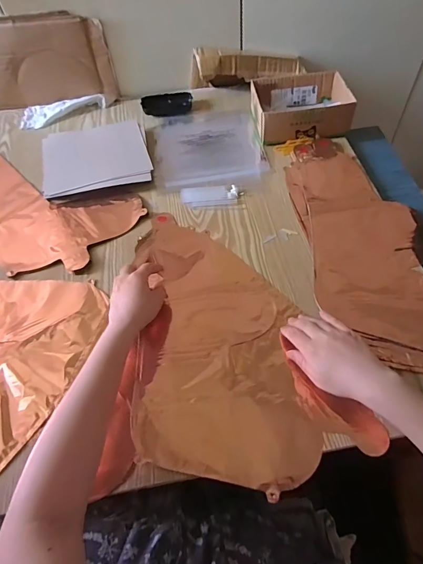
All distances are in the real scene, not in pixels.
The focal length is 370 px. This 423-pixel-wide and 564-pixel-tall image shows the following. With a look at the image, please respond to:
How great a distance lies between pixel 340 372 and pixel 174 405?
0.21m

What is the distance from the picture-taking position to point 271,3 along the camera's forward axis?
76.9 cm

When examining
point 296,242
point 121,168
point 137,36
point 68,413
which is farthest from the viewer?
point 137,36

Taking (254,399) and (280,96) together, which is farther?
(280,96)

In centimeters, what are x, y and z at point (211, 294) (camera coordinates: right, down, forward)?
(0.1, 1.8, 57.0)

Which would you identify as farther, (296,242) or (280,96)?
(280,96)

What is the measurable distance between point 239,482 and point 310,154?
0.57 m

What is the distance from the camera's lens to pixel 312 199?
65.7 centimetres

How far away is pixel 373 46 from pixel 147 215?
0.69 metres

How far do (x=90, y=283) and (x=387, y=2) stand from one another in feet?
2.83

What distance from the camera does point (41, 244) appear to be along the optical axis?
2.095ft

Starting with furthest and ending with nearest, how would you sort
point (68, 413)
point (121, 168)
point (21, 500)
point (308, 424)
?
1. point (121, 168)
2. point (308, 424)
3. point (68, 413)
4. point (21, 500)

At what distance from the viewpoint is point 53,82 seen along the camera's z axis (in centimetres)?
83.5

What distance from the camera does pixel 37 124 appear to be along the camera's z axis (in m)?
0.83

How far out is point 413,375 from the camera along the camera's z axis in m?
0.48

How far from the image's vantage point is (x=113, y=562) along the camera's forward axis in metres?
0.44

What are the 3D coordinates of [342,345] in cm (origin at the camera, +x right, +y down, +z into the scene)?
(15.5, 7.5, 44.0)

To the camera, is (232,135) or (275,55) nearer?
(232,135)

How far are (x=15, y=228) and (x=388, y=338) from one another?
63.7cm

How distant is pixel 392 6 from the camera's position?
79.2 cm

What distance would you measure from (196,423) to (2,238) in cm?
47.1

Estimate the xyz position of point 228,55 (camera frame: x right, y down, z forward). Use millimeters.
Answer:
(37, -496, 799)

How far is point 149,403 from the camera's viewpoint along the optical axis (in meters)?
0.48
